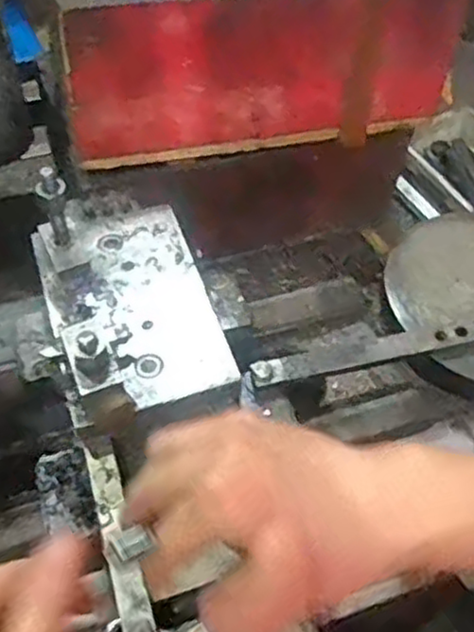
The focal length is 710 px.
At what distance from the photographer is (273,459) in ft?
0.95

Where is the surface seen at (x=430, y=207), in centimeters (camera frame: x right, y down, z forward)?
(23.9, -13.4, 87.0)

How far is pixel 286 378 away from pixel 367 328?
0.13 m

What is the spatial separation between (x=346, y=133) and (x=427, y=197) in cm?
23.8

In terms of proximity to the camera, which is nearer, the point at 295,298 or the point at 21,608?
the point at 21,608

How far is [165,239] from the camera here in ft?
1.83

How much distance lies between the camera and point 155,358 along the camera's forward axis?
19.46 inches

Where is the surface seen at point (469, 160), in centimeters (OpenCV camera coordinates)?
(29.8, -19.9, 89.7)

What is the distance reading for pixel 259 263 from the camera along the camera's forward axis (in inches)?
32.65

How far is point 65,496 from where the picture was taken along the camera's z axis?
0.49 meters

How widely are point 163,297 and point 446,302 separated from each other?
242 millimetres

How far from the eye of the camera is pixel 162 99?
0.60 metres

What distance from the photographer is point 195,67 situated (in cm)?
58.9

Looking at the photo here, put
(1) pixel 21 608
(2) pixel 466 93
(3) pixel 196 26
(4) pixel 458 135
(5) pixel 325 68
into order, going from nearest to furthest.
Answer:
1. (1) pixel 21 608
2. (3) pixel 196 26
3. (5) pixel 325 68
4. (4) pixel 458 135
5. (2) pixel 466 93

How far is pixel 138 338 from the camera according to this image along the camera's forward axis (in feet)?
1.65

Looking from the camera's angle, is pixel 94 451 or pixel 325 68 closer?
pixel 94 451

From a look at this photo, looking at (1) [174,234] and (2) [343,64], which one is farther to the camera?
(2) [343,64]

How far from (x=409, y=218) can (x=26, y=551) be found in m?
0.58

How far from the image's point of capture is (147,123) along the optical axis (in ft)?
1.98

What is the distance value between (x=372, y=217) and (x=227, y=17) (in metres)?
0.40

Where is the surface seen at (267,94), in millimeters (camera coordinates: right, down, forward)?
(27, -200, 630)

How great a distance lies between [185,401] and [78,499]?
0.330 feet

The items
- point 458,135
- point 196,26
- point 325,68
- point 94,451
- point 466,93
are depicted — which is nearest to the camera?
point 94,451
